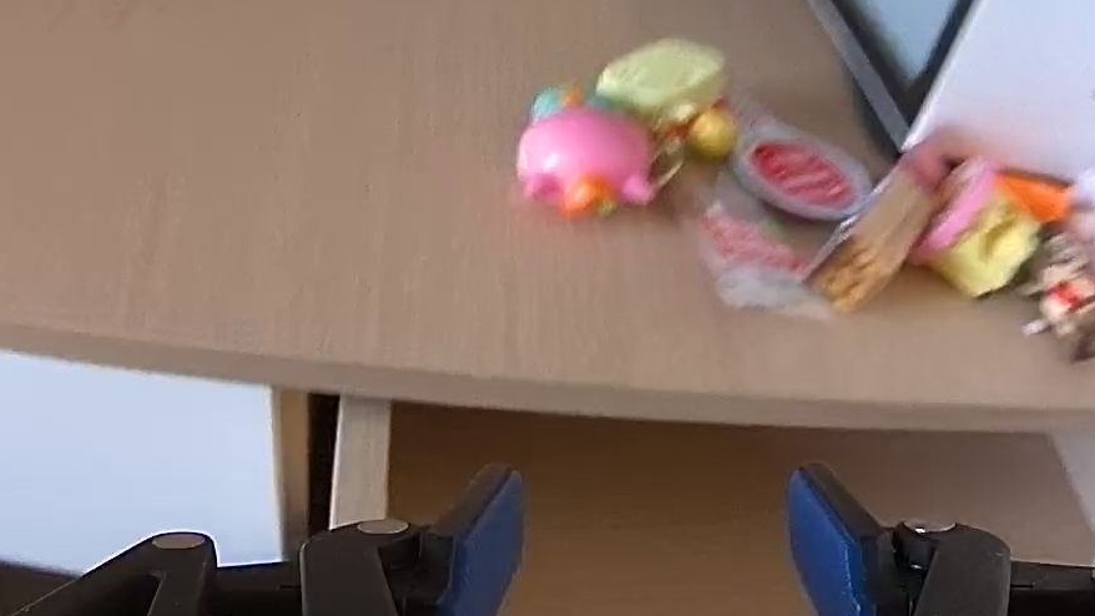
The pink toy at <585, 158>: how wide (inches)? Just about 2.1in.
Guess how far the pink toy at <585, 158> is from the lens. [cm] Maybe 35.0cm.
